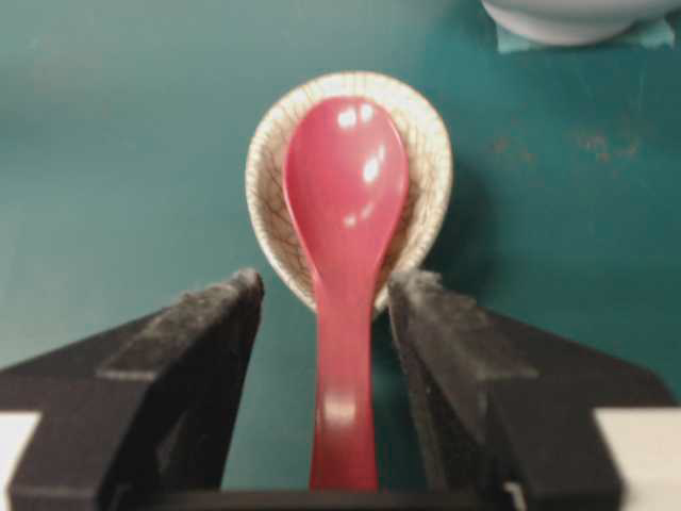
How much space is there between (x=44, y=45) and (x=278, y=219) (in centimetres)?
16.1

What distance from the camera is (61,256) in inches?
9.33

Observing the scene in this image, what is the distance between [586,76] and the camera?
0.850 feet

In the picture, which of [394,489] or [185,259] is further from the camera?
[185,259]

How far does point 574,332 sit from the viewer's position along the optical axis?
0.20 metres

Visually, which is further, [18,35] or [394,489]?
[18,35]

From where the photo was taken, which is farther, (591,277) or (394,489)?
(591,277)

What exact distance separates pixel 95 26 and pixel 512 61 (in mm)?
180

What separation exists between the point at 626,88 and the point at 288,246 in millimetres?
141

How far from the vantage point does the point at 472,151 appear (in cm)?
24.5

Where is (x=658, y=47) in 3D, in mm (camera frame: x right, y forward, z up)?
(123, 263, 83)

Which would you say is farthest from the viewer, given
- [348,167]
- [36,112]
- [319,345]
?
[36,112]

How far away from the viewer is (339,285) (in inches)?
7.48

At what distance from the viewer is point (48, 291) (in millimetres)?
230

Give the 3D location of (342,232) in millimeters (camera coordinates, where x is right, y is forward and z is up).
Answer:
(2, 210, 10)

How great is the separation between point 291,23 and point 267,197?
0.361 feet

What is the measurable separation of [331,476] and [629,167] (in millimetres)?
153

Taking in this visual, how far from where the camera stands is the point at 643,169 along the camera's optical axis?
0.23 meters

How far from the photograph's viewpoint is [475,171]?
0.786 ft

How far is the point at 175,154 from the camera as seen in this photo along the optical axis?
0.845ft

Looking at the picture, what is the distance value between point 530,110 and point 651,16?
0.05m

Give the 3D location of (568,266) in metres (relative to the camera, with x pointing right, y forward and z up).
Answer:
(0.073, 0.216, 0.000)

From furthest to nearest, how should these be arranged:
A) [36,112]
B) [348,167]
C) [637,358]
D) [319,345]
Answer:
[36,112] → [348,167] → [637,358] → [319,345]
